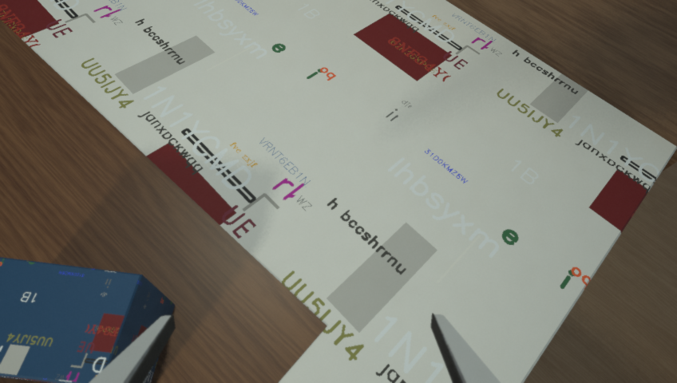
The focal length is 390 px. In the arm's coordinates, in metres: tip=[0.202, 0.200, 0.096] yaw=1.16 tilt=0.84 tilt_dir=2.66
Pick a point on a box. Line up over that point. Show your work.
Box: pixel (71, 319)
Spot straight below the gripper: (301, 356)
Offset right in the picture ≈ -0.111 m
Offset up in the picture ≈ 0.009 m
Picture right, in the arm's axes = (cos(yaw), sin(yaw)) = (cos(1.16), sin(1.16)) = (0.399, 0.917)
Picture up, in the arm's axes = (-sin(yaw), cos(yaw)) = (-0.917, 0.399)
Move = offset right · picture right + offset up · picture up = -0.111 · (0.399, 0.917) + 0.009 · (-0.917, 0.399) = (-0.053, -0.098) m
New position = tip + move = (0.202, 0.200) + (-0.053, -0.098) = (0.149, 0.102) m
Length of the move = √((-0.053)² + (-0.098)²) = 0.111 m
Lined up already (within 0.02 m)? 0.111 ≥ 0.02, so no
